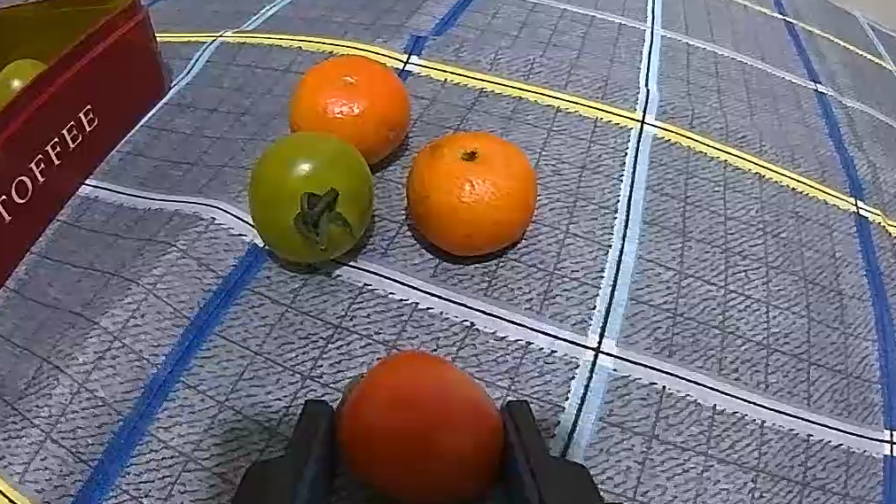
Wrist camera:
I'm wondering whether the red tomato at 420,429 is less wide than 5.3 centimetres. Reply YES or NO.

YES

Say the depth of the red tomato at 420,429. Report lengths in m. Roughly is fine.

0.10 metres

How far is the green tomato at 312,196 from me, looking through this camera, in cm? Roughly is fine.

14 centimetres

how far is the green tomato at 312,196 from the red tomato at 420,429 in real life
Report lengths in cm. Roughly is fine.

7 centimetres

